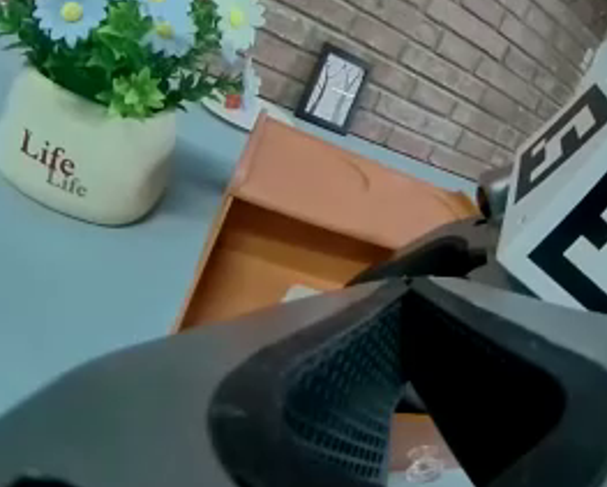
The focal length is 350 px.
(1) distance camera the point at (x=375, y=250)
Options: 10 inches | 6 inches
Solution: 10 inches
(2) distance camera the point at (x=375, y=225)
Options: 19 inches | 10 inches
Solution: 10 inches
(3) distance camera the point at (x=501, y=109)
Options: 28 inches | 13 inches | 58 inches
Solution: 28 inches
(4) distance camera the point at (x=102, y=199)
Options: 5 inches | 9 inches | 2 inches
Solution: 9 inches
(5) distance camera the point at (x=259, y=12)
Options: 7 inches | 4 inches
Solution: 7 inches
